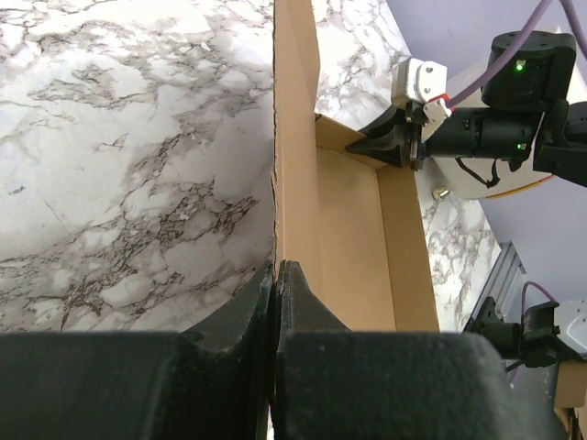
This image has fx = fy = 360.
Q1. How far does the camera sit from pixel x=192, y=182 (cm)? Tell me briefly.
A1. About 35.6 cm.

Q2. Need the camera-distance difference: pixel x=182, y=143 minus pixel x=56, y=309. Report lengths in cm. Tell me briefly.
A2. by 9.8 cm

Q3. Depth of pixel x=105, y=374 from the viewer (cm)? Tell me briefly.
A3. Its depth is about 3.1 cm.

